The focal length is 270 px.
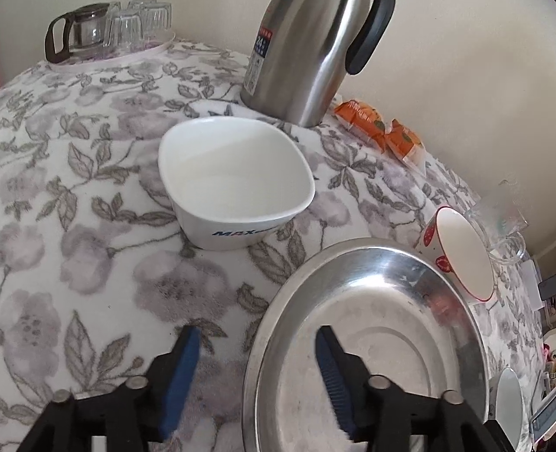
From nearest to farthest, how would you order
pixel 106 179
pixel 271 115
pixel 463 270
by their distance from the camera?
1. pixel 106 179
2. pixel 463 270
3. pixel 271 115

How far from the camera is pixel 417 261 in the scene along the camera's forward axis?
201 millimetres

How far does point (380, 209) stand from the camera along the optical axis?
0.303m

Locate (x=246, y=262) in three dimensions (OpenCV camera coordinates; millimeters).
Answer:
(-25, 29, 210)

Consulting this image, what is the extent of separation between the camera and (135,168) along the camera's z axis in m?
0.226

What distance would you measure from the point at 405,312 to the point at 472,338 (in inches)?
3.19

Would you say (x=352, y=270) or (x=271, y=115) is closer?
(x=352, y=270)

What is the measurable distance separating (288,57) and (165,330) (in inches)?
12.02

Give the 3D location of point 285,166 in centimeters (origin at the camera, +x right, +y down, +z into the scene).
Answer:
(0.7, -4.9, 21.7)

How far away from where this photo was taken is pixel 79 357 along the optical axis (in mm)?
127

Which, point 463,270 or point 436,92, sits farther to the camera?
point 436,92

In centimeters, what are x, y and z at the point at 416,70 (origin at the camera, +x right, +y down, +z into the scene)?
(26.8, -30.9, 39.9)

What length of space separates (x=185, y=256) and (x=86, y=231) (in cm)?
8.9

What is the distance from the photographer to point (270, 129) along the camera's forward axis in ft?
0.720

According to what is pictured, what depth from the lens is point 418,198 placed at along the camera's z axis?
0.335 meters

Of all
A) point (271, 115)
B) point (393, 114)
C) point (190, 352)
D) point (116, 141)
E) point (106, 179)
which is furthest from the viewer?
point (393, 114)

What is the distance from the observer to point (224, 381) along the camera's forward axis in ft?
0.504

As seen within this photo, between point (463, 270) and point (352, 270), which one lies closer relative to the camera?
point (352, 270)

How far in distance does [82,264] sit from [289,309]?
6.26 inches

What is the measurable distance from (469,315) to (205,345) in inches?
9.20

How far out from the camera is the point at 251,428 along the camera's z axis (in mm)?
93

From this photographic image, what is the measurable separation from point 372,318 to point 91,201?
0.256 meters

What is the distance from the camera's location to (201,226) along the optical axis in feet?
0.524
